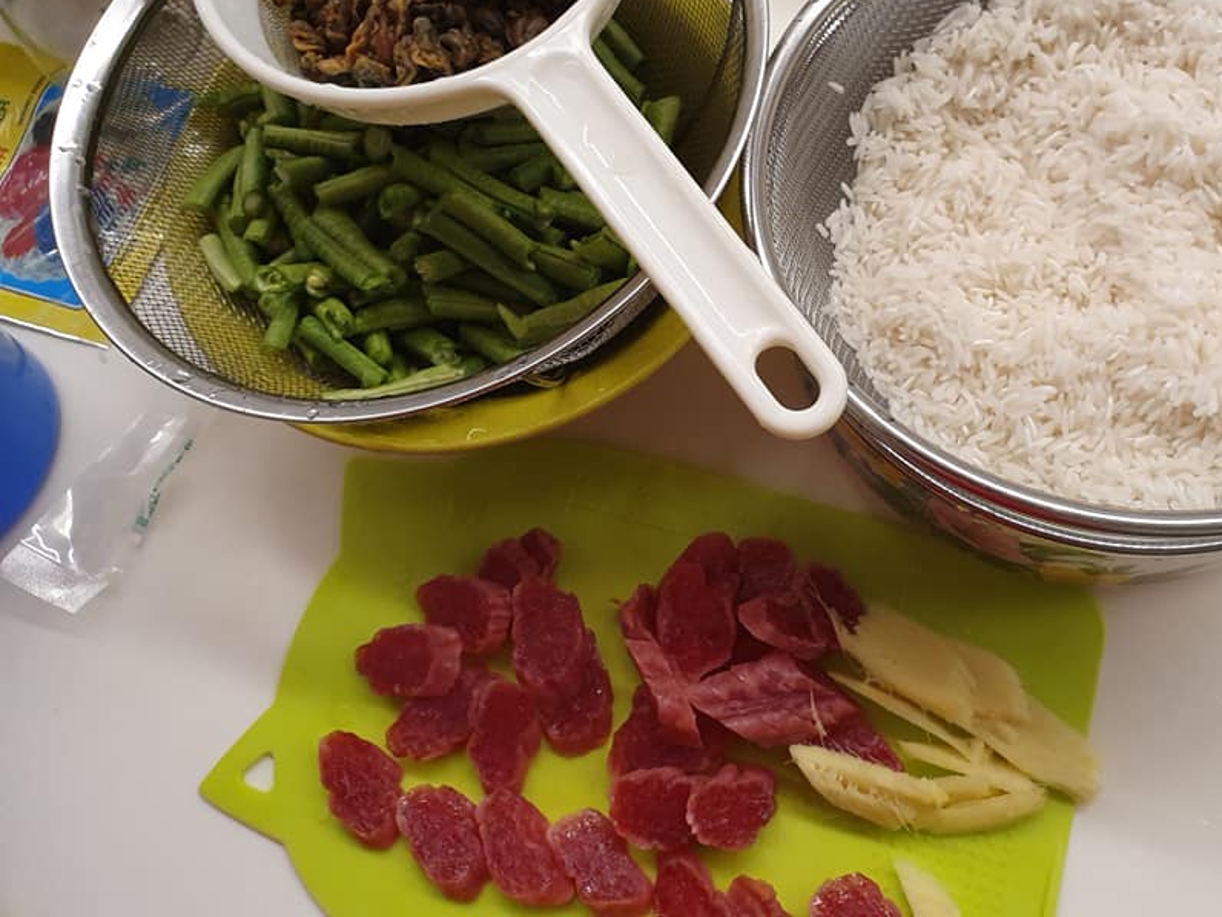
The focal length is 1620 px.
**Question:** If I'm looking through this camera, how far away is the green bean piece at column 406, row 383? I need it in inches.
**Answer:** 18.6 inches

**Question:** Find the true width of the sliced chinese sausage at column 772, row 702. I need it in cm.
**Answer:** 2.7 centimeters

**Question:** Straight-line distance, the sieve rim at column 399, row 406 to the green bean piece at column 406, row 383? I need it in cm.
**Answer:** 2.0 centimeters

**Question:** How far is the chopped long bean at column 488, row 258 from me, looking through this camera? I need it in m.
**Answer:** 0.481 meters

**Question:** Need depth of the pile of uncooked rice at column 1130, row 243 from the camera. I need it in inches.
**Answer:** 18.7 inches

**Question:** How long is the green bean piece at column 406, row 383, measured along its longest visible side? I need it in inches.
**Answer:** 1.8 inches

